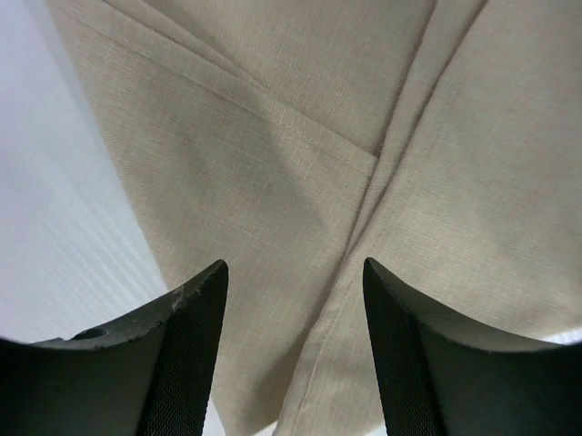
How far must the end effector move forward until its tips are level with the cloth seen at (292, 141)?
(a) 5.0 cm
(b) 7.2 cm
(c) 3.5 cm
a
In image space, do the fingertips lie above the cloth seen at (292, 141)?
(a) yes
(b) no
b
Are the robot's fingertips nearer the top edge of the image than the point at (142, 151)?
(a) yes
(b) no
b
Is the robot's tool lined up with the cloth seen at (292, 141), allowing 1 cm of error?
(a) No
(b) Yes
a
